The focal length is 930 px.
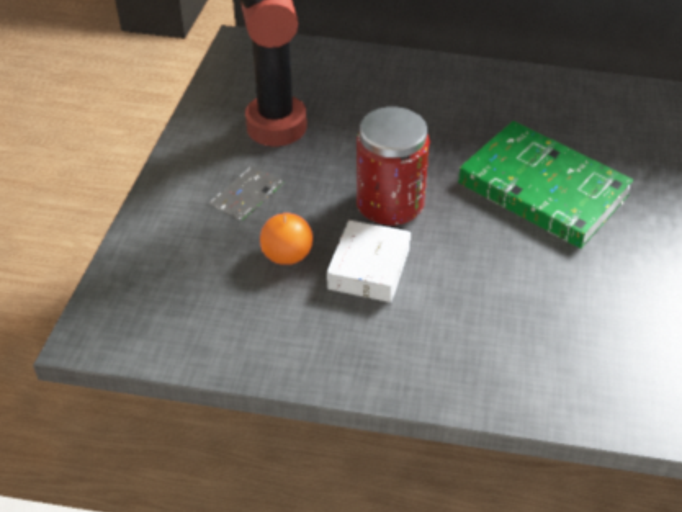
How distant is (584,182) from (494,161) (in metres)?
0.12

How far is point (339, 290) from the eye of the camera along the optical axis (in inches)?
42.16

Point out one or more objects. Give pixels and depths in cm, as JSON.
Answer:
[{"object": "book", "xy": [545, 184], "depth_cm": 115.5}, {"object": "card", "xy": [246, 193], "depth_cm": 118.5}, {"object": "jar", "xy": [391, 166], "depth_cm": 106.6}, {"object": "box", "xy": [368, 260], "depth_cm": 106.5}]

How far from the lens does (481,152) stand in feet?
3.93

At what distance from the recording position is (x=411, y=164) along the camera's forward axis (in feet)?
3.51

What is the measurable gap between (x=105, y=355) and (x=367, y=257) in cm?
30.1

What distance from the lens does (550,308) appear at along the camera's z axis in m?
1.05

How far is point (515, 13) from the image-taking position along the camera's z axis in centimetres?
142.9

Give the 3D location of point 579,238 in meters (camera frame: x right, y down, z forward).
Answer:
(0.289, -0.021, 1.104)

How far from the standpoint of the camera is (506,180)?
1.16 meters

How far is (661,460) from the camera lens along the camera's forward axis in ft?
3.01

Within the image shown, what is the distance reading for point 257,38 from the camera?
1.12 meters

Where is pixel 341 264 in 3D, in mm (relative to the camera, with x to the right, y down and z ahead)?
(0, 9, 1062)

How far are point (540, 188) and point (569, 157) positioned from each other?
77 mm
